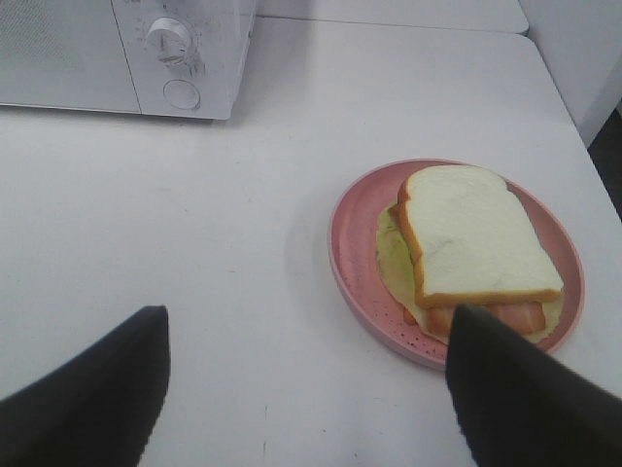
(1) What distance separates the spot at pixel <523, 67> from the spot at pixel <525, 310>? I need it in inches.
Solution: 15.0
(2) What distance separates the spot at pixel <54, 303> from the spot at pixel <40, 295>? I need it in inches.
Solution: 0.6
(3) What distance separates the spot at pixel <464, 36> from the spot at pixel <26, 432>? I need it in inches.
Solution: 27.9
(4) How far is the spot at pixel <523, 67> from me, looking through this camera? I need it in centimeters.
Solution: 63.0
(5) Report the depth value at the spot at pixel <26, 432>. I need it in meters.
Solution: 0.066
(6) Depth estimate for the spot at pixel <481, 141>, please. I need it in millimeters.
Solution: 537
